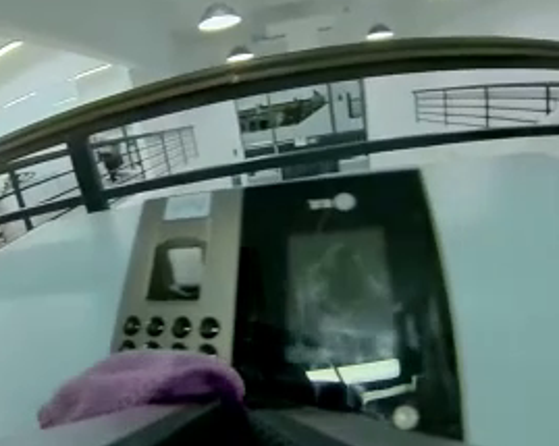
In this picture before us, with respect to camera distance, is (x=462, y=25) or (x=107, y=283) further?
(x=462, y=25)

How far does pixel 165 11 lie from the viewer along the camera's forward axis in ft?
13.498

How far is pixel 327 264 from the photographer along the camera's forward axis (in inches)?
5.41

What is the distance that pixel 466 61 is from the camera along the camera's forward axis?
0.677 metres

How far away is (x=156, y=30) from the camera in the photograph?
4.331 m

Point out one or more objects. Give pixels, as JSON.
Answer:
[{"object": "cloth", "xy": [146, 386]}]

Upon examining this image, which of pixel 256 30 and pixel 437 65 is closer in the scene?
pixel 437 65

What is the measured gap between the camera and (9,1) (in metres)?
1.822

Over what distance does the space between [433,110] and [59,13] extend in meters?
6.653

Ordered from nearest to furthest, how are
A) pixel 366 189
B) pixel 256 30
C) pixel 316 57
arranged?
1. pixel 366 189
2. pixel 316 57
3. pixel 256 30

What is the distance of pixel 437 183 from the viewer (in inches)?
20.15

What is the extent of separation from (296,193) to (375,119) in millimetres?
7712

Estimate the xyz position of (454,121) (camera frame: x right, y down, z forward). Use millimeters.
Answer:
(3389, -1960, 5709)

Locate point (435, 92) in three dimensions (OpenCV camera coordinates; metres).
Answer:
(3.219, -2.661, 6.027)

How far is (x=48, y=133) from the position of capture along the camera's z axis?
2.224 feet

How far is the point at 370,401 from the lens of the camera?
107 millimetres

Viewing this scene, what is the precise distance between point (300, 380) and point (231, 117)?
756.5 cm

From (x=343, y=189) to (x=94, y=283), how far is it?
31.0 cm
